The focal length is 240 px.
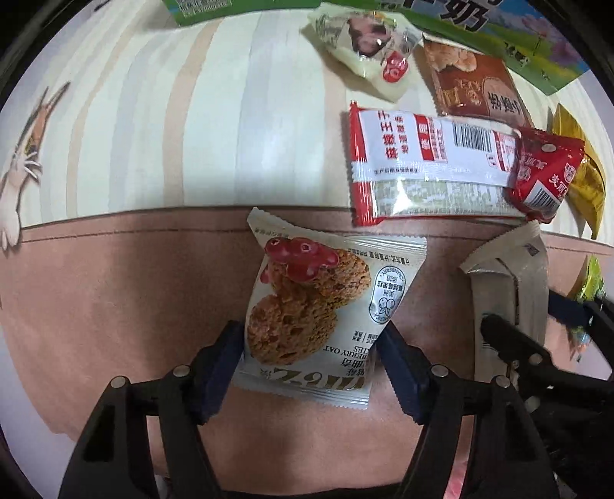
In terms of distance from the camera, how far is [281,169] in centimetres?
10.7

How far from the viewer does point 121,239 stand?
0.348 feet

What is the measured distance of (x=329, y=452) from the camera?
0.361 feet

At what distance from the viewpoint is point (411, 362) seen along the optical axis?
0.072m

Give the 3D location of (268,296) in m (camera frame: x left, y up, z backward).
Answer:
(0.015, -0.015, -0.090)

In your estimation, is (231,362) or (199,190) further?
(199,190)

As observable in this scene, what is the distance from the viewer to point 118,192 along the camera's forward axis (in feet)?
0.340

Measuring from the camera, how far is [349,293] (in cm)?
8.8

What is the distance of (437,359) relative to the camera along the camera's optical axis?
0.108 m

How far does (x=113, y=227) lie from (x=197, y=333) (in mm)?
83

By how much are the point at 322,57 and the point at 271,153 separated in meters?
0.068

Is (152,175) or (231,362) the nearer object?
(231,362)

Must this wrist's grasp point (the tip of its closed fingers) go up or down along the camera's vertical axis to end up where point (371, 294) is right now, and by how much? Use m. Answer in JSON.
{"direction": "up", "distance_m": 0.021}

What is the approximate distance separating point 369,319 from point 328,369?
2.7cm

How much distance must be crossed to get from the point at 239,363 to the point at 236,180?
86 millimetres

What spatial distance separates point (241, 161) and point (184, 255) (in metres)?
0.055

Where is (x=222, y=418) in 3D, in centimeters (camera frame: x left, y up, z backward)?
(4.9, -9.4, -10.8)

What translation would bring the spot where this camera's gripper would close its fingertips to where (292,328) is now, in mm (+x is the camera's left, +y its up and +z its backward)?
(5, 8, 42)

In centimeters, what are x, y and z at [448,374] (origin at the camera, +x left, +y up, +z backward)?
(-4.9, -4.0, -6.3)

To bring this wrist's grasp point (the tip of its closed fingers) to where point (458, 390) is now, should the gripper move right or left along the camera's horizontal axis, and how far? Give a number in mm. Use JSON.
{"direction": "right", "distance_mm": 49}

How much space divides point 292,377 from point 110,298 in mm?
119

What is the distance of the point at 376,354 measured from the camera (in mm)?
99

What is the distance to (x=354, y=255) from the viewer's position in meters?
0.092

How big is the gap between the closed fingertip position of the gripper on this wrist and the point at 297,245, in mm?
54

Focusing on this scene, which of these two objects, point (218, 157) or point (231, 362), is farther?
point (218, 157)
